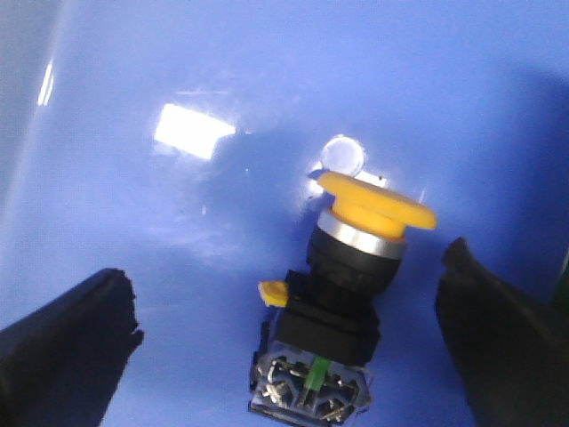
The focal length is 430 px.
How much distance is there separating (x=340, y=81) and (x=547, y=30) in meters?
0.08

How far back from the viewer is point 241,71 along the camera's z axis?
15.6 centimetres

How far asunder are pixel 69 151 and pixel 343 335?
4.46 inches

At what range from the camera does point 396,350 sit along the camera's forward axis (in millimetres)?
163

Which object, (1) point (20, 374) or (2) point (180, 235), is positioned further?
(2) point (180, 235)

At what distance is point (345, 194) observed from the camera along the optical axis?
130 millimetres

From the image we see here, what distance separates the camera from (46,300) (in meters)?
0.16

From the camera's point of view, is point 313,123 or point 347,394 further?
point 313,123

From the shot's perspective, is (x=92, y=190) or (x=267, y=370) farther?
(x=92, y=190)

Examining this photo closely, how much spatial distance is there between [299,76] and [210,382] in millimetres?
117

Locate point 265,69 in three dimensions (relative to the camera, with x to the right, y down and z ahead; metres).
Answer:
(-0.007, -0.044, 0.156)

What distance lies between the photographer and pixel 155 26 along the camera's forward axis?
0.15 metres

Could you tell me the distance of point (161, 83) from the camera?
156 millimetres

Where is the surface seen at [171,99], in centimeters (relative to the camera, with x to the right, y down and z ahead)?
(-4.1, -3.4, 15.6)

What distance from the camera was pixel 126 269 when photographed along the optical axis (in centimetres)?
16.0

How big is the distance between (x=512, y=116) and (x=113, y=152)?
14.4cm

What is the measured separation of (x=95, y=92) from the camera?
6.11 inches

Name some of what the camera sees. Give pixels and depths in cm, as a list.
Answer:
- button [356, 277]: 13.0 cm
